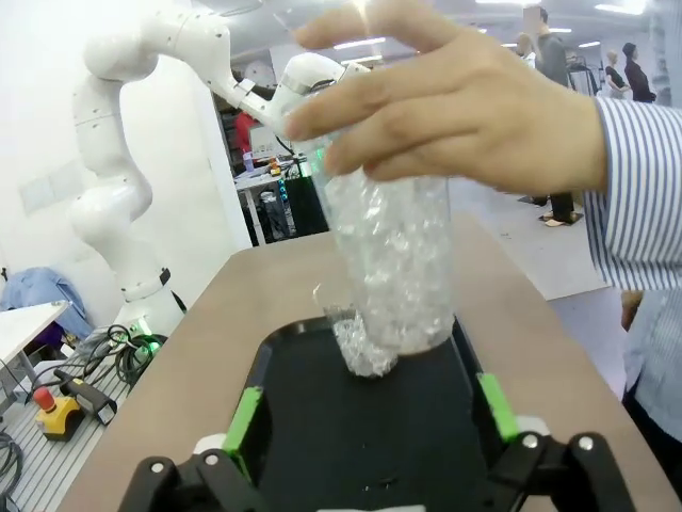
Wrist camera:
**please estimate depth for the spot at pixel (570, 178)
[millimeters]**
163 millimeters

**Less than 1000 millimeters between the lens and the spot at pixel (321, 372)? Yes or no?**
Yes

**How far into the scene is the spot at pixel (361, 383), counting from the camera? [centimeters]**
39.9 centimeters

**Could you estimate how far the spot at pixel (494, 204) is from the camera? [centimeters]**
370.5 centimeters

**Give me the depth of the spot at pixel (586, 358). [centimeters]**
32.9 centimeters

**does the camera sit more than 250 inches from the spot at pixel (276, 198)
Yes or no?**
No

